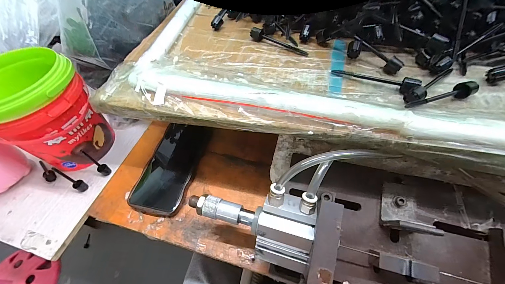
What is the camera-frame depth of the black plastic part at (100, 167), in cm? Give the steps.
Opposite edges: (80, 151), (110, 174)
Actual span across the view ~ 5.9 cm
Span in pixels = sqrt((110 - 80)**2 + (174 - 151)**2) = 38 px
Focal length ~ 220 px
Distance = focal length * actual span / span in pixels = 220 * 5.9 / 38 = 34.2 cm
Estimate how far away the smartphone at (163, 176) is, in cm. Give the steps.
Opposite edges: (188, 125), (147, 214)
Actual span across the view ~ 15.6 cm
Span in pixels = sqrt((188 - 147)**2 + (214 - 125)**2) = 98 px
Distance = focal length * actual span / span in pixels = 220 * 15.6 / 98 = 35.0 cm
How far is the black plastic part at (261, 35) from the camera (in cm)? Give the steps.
Opposite edges: (250, 35), (308, 53)
Actual span across the view ~ 8.2 cm
Span in pixels = sqrt((308 - 250)**2 + (53 - 35)**2) = 61 px
Distance = focal length * actual span / span in pixels = 220 * 8.2 / 61 = 29.6 cm
